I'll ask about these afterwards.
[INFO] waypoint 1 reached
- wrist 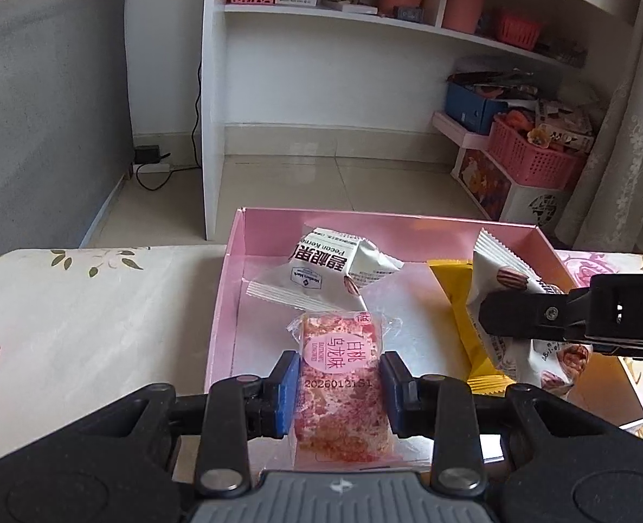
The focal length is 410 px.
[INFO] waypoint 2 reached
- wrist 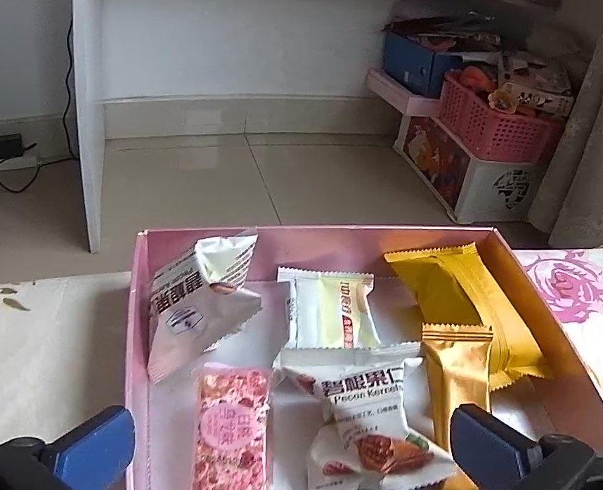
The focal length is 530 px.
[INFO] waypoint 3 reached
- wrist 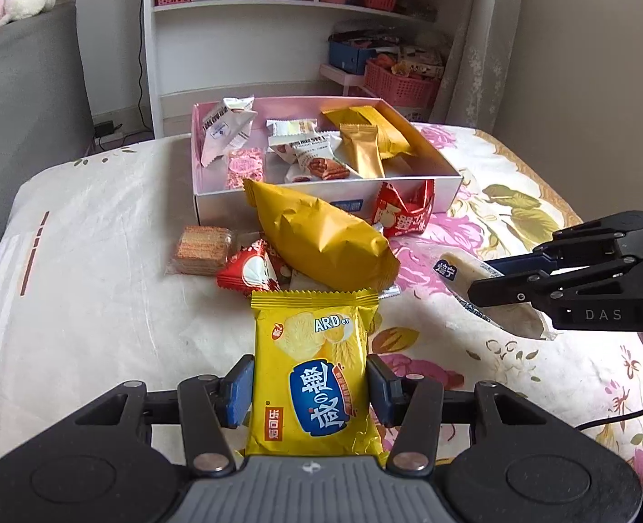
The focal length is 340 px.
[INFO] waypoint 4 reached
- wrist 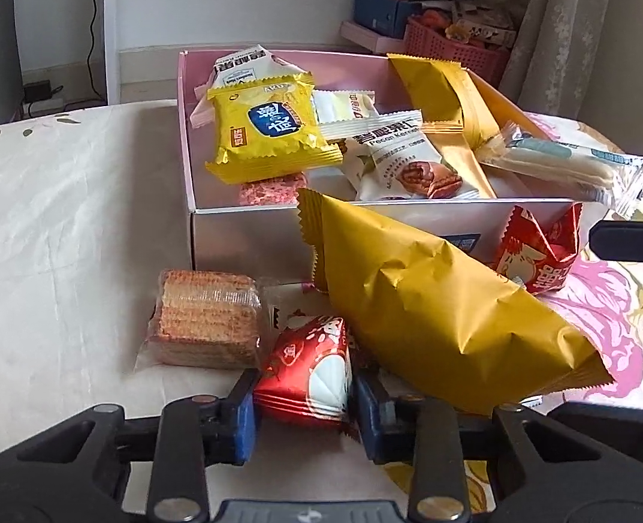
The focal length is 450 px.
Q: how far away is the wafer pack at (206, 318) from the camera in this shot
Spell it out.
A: Sixteen centimetres.
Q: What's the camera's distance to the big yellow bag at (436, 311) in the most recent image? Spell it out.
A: Fourteen centimetres.
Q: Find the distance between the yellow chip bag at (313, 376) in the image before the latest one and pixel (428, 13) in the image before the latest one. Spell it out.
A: One hundred thirty-two centimetres.
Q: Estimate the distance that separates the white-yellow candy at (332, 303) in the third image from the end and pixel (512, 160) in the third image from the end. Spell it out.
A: Seventy-nine centimetres.
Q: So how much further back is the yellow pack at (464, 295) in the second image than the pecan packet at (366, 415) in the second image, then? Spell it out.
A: Eight centimetres.
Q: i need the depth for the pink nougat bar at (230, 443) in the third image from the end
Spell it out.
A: Twenty-three centimetres.
